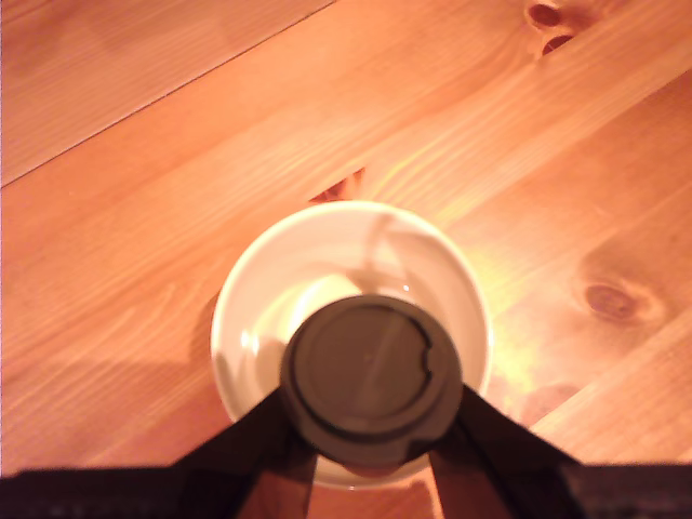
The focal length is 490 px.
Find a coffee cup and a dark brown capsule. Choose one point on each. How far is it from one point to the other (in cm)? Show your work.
Coffee cup: pixel (351, 341), depth: about 9.2 cm
Dark brown capsule: pixel (370, 378), depth: about 8.8 cm
Difference in the image plane: about 0.7 cm
Depth difference = 9.2 - 8.8 = 0.4 cm
Total distance = sqrt(difference in the image plane^2 + depth difference^2) = sqrt(0.7^2 + 0.4^2) = 0.8 cm
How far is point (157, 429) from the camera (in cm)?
21.1
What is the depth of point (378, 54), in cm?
25.1
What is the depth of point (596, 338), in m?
0.22
